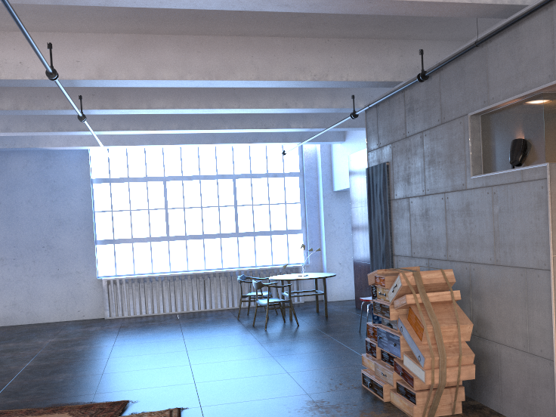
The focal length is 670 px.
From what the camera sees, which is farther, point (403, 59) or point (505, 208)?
point (403, 59)

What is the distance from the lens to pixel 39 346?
37.0 ft

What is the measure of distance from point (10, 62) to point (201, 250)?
8178mm

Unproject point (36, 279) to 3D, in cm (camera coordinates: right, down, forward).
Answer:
(-503, 149, 1443)

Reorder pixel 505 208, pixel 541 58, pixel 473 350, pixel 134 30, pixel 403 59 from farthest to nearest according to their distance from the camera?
pixel 403 59 > pixel 134 30 > pixel 473 350 > pixel 505 208 > pixel 541 58

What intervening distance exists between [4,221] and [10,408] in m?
7.90

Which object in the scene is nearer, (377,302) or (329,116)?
(377,302)

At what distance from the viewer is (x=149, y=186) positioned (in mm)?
15015

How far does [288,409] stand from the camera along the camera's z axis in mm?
6387

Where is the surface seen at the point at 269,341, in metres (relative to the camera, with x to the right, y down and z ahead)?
(-0.13, 2.06, 10.33)

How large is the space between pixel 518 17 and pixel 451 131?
164cm

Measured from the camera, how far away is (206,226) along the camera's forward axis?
15201 mm

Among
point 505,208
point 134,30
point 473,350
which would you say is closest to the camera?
point 505,208

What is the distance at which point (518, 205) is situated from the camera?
5327 mm

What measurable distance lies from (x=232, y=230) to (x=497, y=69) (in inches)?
403

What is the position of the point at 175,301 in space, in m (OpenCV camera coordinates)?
(-2.25, 2.05, 14.90)

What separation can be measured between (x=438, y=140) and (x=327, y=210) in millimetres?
8379

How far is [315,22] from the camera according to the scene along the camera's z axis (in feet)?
24.3

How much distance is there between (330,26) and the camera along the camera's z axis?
7599 millimetres

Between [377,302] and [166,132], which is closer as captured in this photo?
[377,302]

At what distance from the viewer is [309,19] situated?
24.0 ft

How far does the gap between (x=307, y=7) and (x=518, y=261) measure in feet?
8.71

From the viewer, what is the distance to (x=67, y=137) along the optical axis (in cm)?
1310
